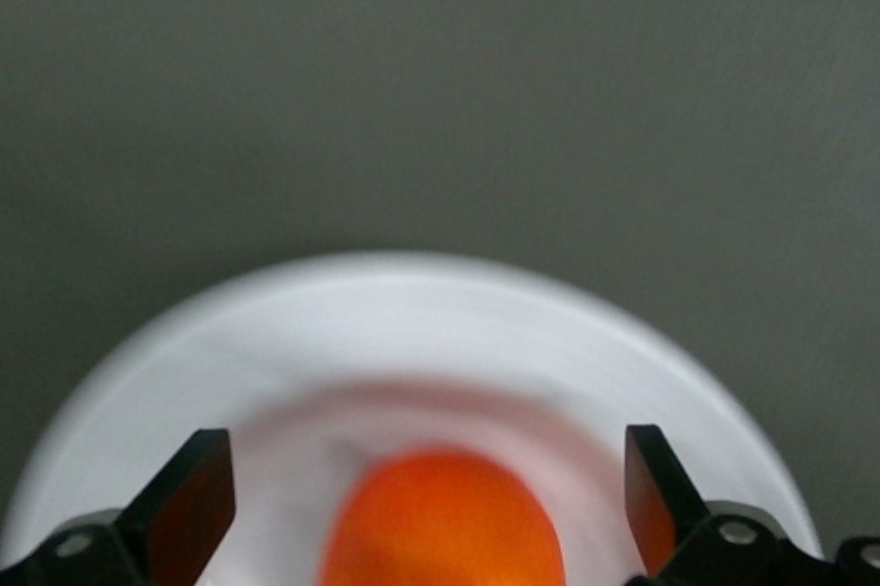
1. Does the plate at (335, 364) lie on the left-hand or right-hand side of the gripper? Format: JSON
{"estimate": "left"}
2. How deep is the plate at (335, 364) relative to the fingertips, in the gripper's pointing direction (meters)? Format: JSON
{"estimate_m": 0.017}
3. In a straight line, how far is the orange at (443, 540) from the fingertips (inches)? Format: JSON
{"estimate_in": 0.6}
